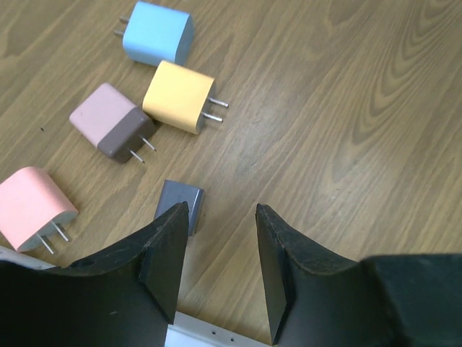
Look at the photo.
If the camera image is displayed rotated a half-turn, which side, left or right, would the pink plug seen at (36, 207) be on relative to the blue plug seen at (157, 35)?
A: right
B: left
A

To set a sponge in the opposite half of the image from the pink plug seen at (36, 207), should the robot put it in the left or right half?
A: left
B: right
B

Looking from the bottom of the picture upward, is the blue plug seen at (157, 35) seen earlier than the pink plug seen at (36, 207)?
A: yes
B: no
B

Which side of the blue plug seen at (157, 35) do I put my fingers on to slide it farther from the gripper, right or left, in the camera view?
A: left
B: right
B

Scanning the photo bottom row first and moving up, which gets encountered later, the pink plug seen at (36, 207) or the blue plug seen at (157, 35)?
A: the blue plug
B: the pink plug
A

